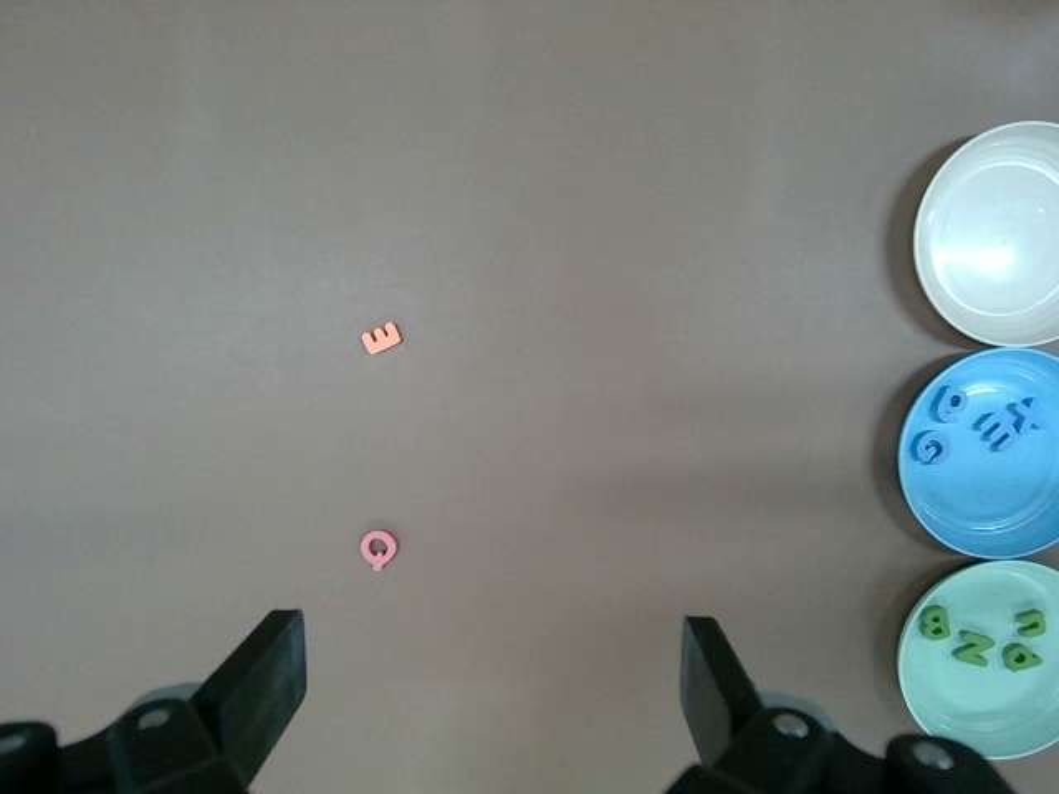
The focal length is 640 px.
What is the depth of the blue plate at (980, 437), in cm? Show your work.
Actual size ≈ 19.1 cm
Edges: (978, 353), (978, 556)
Size in the image = 556 - 353 = 203 px
Distance from the camera = focal length × actual size / size in the image = 640 × 19.1 / 203 = 60.2 cm
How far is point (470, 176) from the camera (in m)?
0.579
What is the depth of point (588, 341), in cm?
59.5
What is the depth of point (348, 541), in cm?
60.9
